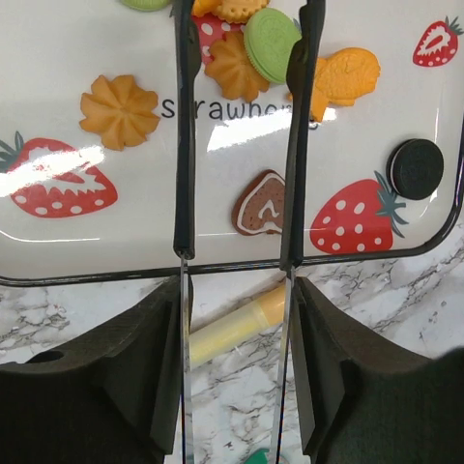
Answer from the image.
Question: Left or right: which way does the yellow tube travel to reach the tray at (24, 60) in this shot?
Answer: left

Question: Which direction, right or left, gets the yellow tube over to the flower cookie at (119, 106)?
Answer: left

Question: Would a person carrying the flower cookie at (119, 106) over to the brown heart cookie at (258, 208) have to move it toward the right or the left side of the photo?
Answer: right

